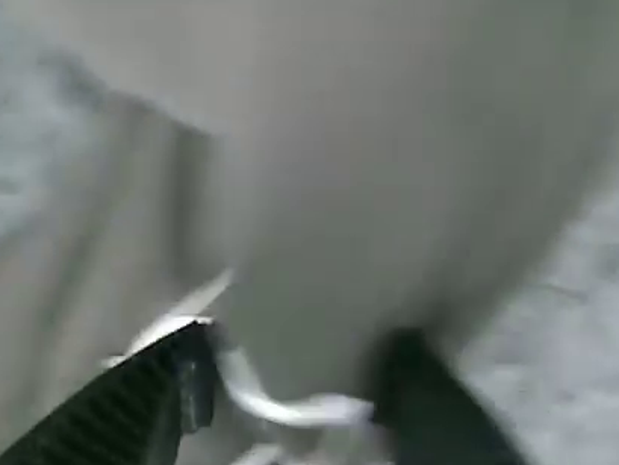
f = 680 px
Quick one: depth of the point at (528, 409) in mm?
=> Around 156 mm.
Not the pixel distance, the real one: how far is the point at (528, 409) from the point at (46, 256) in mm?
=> Roughly 110 mm in a straight line.
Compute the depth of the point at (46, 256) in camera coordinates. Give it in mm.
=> Maybe 135 mm.
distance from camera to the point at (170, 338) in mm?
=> About 123 mm from the camera.
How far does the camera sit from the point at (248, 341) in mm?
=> About 139 mm from the camera.
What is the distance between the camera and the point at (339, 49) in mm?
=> The depth is 110 mm.
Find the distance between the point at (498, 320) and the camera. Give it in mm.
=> About 141 mm from the camera.
